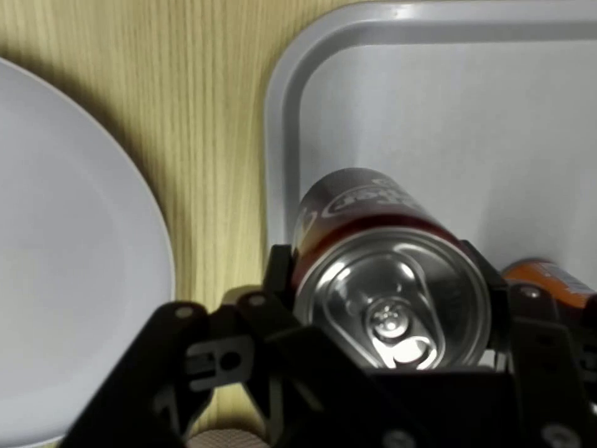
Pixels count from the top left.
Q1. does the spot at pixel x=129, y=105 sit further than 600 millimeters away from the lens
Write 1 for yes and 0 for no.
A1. 0

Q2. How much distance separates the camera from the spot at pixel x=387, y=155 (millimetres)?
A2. About 274 millimeters.

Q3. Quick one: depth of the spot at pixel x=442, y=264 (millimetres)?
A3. About 136 millimeters.

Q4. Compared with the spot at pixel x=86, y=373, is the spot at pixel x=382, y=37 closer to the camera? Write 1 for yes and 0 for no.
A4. 1

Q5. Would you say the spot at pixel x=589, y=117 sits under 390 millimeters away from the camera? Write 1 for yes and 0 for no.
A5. 1

